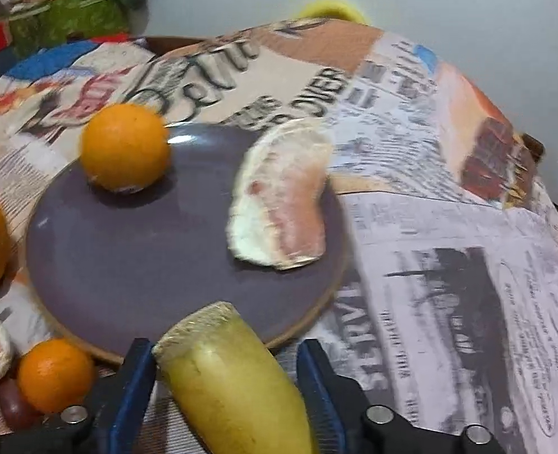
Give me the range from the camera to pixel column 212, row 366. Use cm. 10.0
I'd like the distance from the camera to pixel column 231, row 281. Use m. 0.181
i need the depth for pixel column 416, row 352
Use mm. 163
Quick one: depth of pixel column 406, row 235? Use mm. 220
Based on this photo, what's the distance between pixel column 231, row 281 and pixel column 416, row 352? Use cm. 10.6
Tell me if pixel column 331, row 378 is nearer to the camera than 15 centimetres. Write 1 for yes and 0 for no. 1
